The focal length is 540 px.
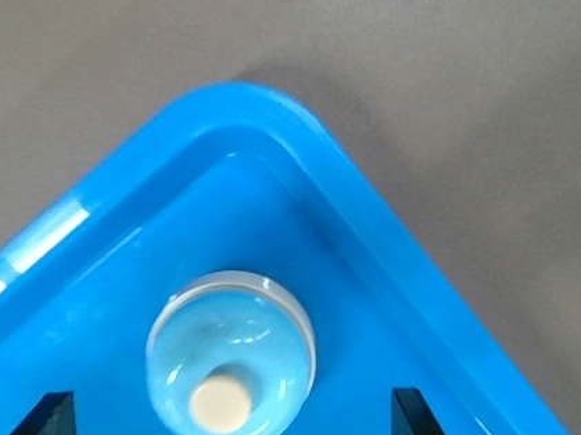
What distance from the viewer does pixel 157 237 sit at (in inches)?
8.13

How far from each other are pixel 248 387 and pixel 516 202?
0.12 meters

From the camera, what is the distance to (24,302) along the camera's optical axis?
0.20 m

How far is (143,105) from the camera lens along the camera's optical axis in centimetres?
20.0

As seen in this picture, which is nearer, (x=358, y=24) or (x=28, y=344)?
(x=358, y=24)

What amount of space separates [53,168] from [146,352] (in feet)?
0.26

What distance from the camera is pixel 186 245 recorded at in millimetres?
207

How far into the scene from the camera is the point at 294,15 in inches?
7.62

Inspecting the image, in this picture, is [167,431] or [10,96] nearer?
[10,96]

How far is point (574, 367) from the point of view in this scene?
8.56 inches

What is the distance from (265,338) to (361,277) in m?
0.05

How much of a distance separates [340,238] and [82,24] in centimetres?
12.4

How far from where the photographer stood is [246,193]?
0.20 meters

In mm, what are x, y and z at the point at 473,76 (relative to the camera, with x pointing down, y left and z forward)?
(-52, -67, 197)

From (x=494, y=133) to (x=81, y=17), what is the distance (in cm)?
16.0

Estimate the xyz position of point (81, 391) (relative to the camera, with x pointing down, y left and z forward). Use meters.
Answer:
(0.072, 0.087, 0.219)

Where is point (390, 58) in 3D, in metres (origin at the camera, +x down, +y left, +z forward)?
(-0.058, -0.036, 0.196)

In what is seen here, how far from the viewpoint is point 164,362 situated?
18.1 cm

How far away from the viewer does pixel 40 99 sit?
200mm
